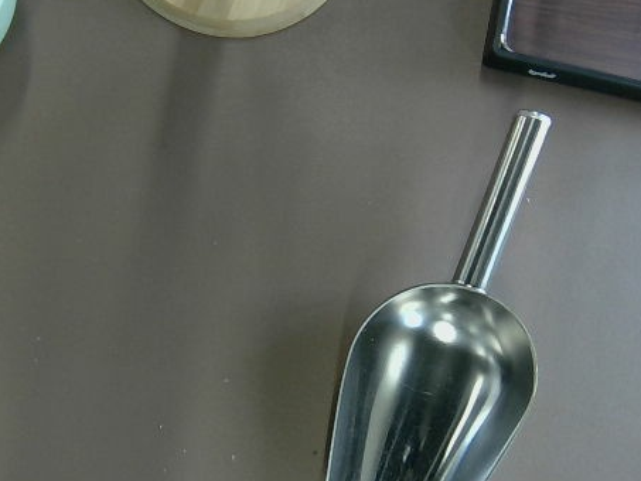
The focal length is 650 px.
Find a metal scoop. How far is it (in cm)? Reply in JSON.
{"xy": [440, 371], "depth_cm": 35.5}
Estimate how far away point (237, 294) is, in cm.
37.0
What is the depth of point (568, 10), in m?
0.385
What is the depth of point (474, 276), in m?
0.334
